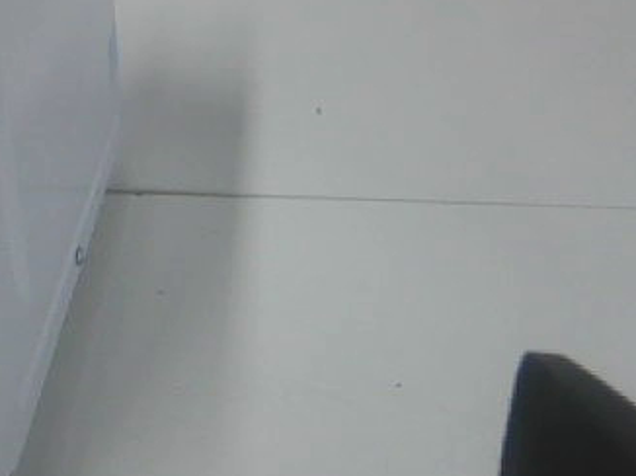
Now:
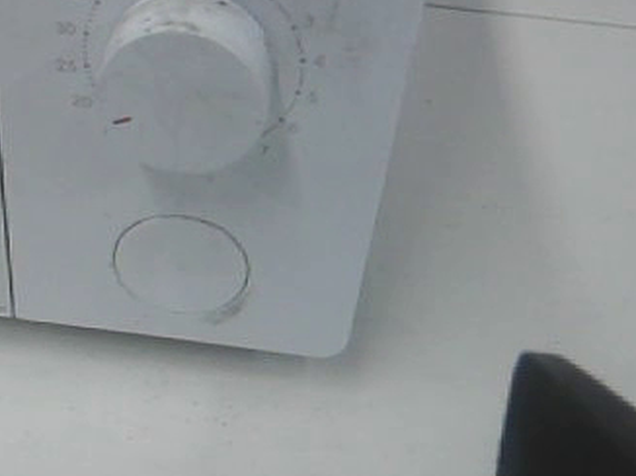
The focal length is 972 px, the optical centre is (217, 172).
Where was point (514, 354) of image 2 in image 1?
out of view
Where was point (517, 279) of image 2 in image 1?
[188, 465]
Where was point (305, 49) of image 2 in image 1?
out of view
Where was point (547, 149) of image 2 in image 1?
[254, 330]
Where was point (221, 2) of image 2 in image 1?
out of view
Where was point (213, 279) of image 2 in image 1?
out of view
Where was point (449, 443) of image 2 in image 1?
out of view
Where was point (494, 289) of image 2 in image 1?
out of view
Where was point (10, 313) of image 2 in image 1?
out of view
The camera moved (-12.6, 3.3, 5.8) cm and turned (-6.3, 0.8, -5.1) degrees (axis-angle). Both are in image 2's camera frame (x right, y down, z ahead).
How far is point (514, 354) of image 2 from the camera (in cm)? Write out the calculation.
Match in image 1: out of view, so can't triangulate
Estimated depth ≈ 30.1 cm
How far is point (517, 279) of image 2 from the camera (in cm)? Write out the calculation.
Match in image 1: (188, 465)
Lens distortion: small
Without the rotation = (188, 465) rotated by (6.3, -0.8, 5.1) degrees = (155, 348)
Disparity in x = 155 - 517 = -362 px
Pixels from centre = 155 - 217 = -62 px
Depth = (focal length * move right - pixels from centre * move ahead) / disparity = (972 * (-12.6) - (-62) * 5.8) / (-362) = (-12247.2 - (-359.6)) / (-362) = -11887.6 / (-362) = 32.8 cm
